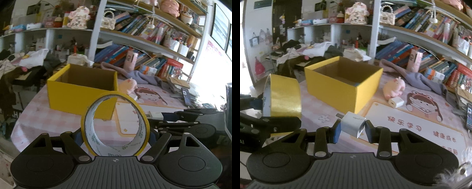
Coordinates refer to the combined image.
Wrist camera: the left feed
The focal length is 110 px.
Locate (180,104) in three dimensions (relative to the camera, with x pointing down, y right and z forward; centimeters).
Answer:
(2.7, 45.1, 67.2)

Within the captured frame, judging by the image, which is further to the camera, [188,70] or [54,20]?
[188,70]

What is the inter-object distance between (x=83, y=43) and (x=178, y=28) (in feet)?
2.969

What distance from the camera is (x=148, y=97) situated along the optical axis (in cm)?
63.4

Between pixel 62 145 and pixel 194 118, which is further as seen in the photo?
pixel 194 118

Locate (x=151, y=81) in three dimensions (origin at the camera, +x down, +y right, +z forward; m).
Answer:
(-0.157, 0.281, 0.825)

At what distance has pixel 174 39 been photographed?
697mm

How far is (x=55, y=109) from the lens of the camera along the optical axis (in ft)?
1.171

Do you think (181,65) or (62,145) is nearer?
(62,145)

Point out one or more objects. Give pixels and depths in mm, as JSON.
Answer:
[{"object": "remote control", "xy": [186, 96], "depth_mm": 698}, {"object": "yellow tape roll", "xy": [141, 114], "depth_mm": 115}, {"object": "open yellow box", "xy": [72, 94], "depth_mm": 322}]

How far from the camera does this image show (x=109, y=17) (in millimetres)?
613

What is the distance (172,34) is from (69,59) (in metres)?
0.809

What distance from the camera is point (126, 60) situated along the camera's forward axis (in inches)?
31.48

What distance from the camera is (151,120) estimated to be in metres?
0.191

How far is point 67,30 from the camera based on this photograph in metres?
0.815

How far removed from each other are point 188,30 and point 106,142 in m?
1.121

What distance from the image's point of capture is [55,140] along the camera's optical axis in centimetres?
8.0

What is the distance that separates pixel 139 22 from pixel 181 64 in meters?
0.603
